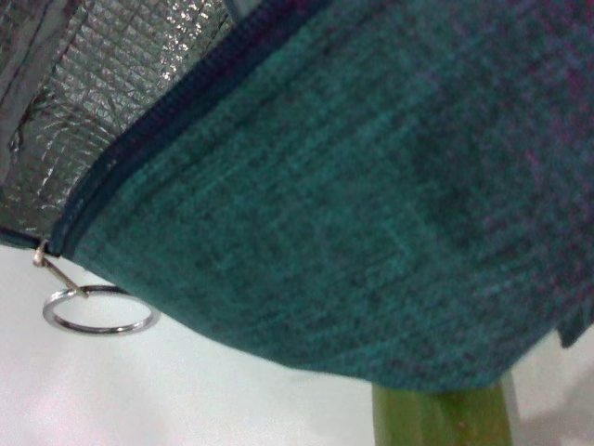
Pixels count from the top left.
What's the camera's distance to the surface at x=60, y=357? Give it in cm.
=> around 26.6 centimeters
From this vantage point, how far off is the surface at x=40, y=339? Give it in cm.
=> around 26.8 centimeters
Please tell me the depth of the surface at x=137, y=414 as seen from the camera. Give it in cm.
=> around 26.2 centimeters
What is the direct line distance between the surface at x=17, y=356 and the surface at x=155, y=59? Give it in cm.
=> around 15.5 centimeters
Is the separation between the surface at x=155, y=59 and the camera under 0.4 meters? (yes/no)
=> yes
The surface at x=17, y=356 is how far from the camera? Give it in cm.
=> around 26.8 centimeters
